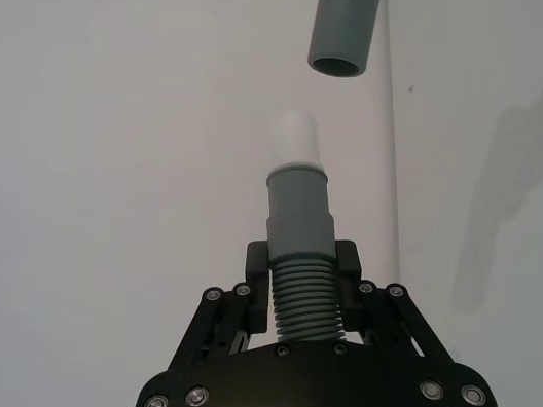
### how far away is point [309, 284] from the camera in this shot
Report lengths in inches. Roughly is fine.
Approximately 5 inches.

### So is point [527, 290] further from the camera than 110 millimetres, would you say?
Yes.

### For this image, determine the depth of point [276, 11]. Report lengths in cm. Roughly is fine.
Approximately 46 centimetres.

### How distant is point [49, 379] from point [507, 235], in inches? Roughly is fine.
Approximately 15 inches.

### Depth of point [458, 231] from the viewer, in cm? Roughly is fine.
Approximately 30 centimetres.

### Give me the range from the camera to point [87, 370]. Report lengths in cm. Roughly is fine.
Approximately 36 centimetres.

